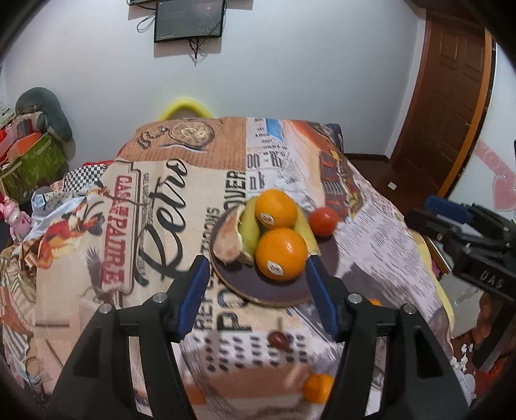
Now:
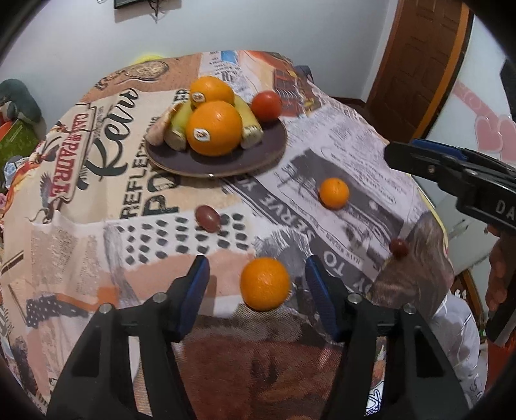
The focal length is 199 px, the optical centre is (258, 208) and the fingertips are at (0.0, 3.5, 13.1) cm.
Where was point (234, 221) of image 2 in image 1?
[297, 340]
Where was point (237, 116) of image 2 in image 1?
[303, 244]
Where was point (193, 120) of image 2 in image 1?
[264, 247]
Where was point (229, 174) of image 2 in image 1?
[295, 303]
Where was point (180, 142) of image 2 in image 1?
[248, 261]
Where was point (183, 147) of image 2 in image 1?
[249, 264]
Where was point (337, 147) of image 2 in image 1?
[376, 257]
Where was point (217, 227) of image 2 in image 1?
[285, 347]
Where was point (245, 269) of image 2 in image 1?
[306, 380]
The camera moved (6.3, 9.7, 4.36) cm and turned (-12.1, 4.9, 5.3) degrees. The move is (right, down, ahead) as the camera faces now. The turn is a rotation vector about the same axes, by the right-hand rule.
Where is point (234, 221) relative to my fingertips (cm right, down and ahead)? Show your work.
Same point in image 1: (297, 340)
Lens distortion: too large to triangulate
Estimated depth ≈ 18.3 cm
Right of the camera = (x - centre x) × depth / focal length = (234 - 258) × 18.3 / 199 = -2.2 cm
Down from the camera = (y - centre y) × depth / focal length = (221 - 208) × 18.3 / 199 = 1.2 cm
From the fingertips = (right, down, depth) - fingertips = (-2.2, 1.2, 18.3) - (0.0, 3.5, 13.1) = (-2.2, -2.3, 5.2) cm
Is that point where the fingertips would close? no
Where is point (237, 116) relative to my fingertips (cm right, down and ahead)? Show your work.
Same point in image 1: (303, 244)
Lens distortion: too large to triangulate
Estimated depth ≈ 20.4 cm
Right of the camera ≈ -2.3 cm
Down from the camera ≈ -10.2 cm
From the fingertips = (right, down, depth) - fingertips = (-2.3, -10.2, 20.4) - (0.0, 3.5, 13.1) = (-2.3, -13.7, 7.3) cm
Is that point where the fingertips would close? no
